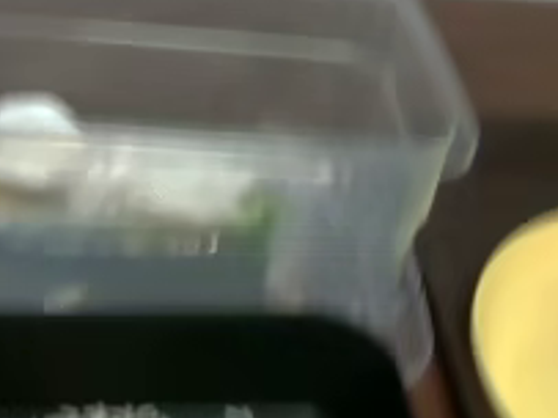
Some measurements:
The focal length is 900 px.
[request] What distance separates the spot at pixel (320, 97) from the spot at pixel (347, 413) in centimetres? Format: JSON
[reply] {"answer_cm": 14.7}
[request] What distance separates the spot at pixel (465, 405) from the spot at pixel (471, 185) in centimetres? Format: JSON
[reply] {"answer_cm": 14.1}
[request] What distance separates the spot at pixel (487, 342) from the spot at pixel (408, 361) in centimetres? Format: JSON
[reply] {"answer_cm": 3.1}
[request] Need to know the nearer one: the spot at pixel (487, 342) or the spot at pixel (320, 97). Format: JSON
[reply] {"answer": "spot at pixel (487, 342)"}
